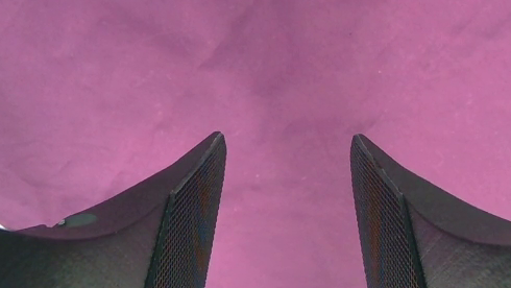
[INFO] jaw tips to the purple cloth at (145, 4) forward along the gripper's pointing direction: 13 cm
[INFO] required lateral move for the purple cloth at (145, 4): left
